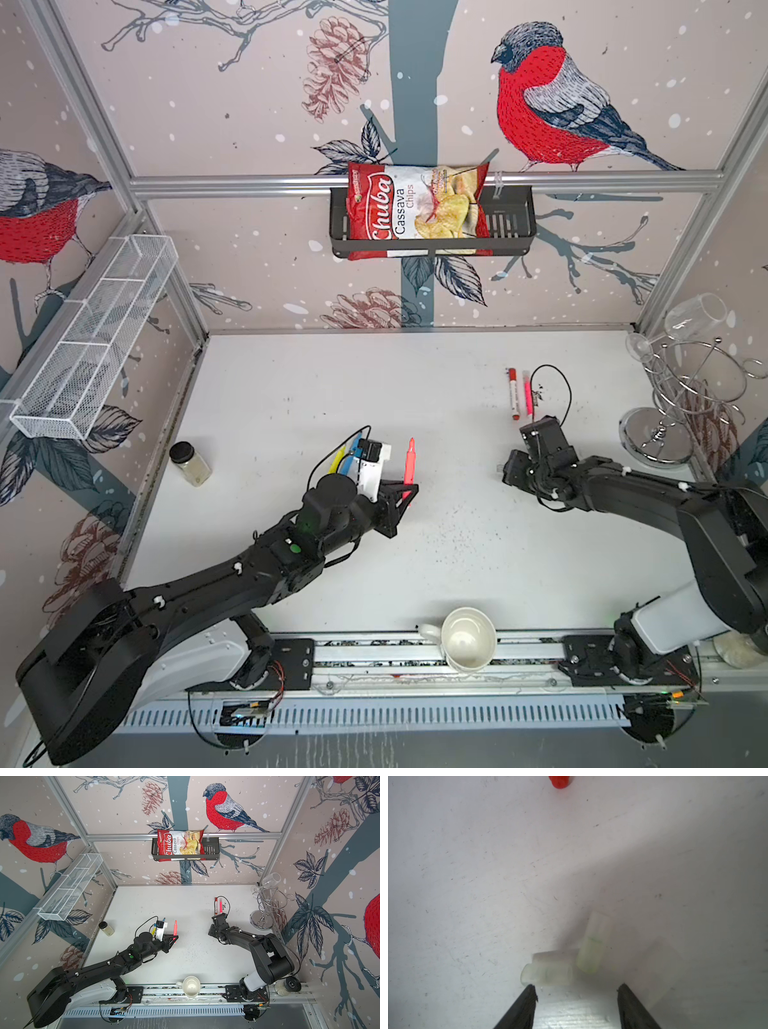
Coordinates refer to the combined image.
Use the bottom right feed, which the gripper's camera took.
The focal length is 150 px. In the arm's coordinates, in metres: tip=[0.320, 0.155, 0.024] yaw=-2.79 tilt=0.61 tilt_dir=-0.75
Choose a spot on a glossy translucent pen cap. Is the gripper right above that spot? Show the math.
Glossy translucent pen cap: pixel (553, 974)
Spot straight below the gripper: (582, 982)
Gap right in the image ≈ -0.022 m
Gap up in the image ≈ 0.004 m
Image right, in the arm's axes = (cos(yaw), sin(yaw)) = (cos(-2.79), sin(-2.79)) = (-0.939, -0.344)
Image up, in the arm's axes = (-sin(yaw), cos(yaw)) = (0.344, -0.939)
Move = gap right × image right + gap up × image up = -0.022 × (-0.939, -0.344) + 0.004 × (0.344, -0.939) = (0.022, 0.004) m
Goal = tip + move = (0.320, 0.155) + (0.022, 0.004) = (0.342, 0.159) m
Length of the move = √(0.022² + 0.004²) = 0.022 m
Lined up (within 0.02 m)? 0.022 ≥ 0.02, so no
